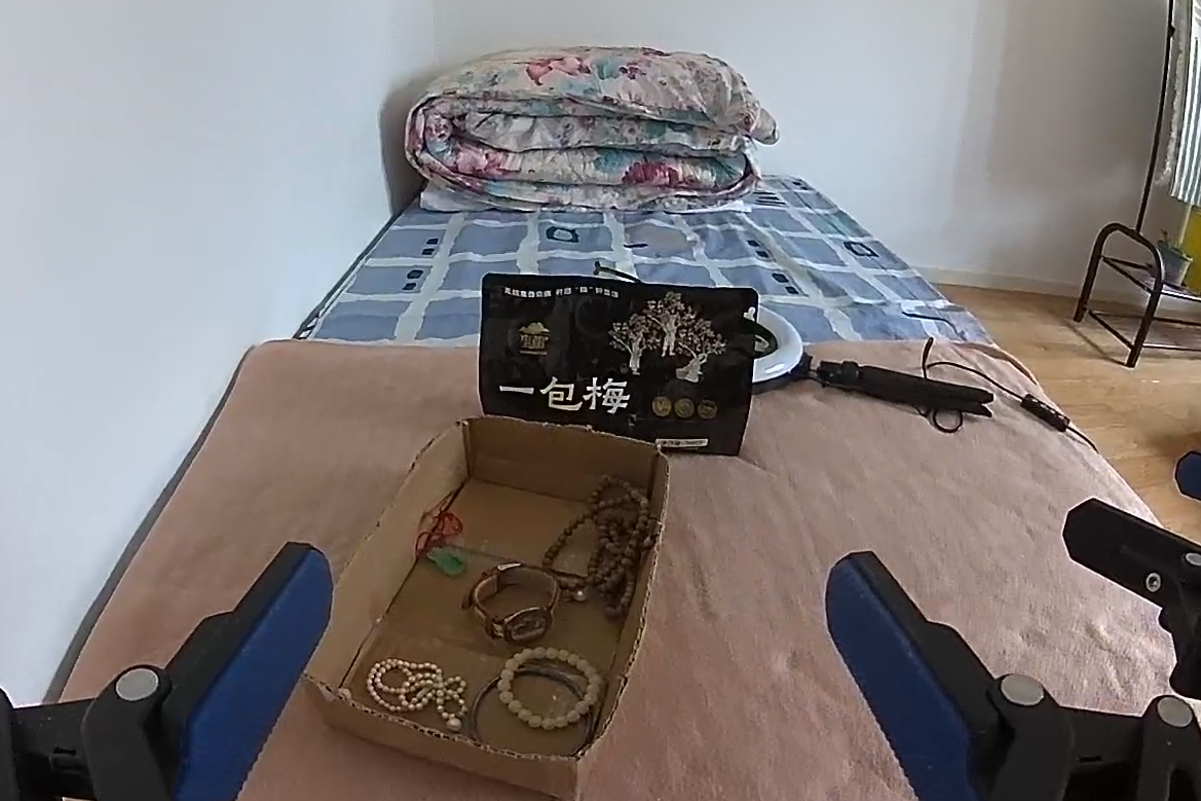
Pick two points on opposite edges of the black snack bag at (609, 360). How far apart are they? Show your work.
Actual span ≈ 23.4 cm
Edge pixels: (480, 349), (751, 373)
Apparent span = √((751 − 480)² + (373 − 349)²) = 272 px
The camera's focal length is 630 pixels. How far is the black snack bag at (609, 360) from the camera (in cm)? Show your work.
Depth = focal length × actual span / apparent span = 630 × 23.4 / 272 = 54.2 cm
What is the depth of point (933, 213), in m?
1.763
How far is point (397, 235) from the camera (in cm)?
114.4
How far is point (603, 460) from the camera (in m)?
0.484
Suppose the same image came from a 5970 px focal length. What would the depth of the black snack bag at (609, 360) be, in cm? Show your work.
Depth = focal length × actual span / apparent span = 5970 × 23.4 / 272 = 513.6 cm
